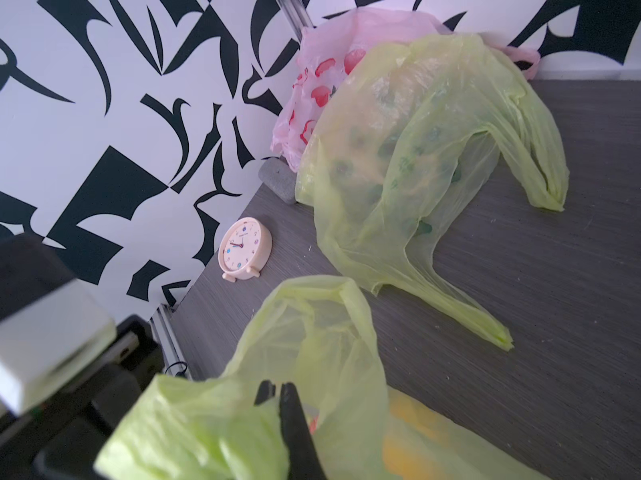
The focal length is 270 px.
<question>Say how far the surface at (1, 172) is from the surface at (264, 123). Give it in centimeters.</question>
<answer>51.3</answer>
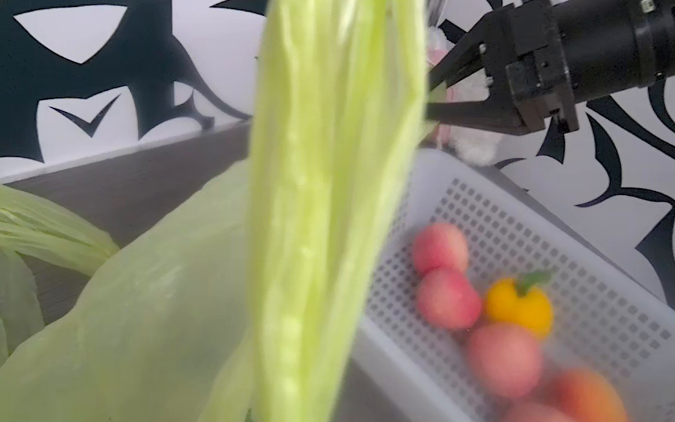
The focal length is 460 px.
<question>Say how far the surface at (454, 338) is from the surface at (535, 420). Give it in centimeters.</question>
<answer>11.9</answer>
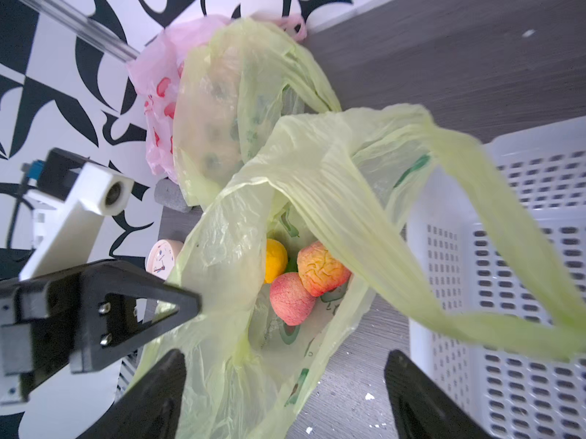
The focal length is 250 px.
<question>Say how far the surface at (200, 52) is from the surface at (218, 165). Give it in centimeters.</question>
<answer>20.1</answer>
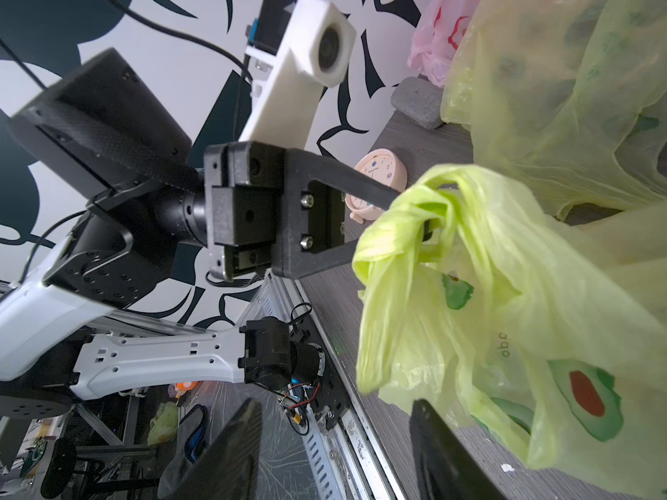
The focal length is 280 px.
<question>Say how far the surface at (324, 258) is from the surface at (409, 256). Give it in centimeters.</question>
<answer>5.7</answer>
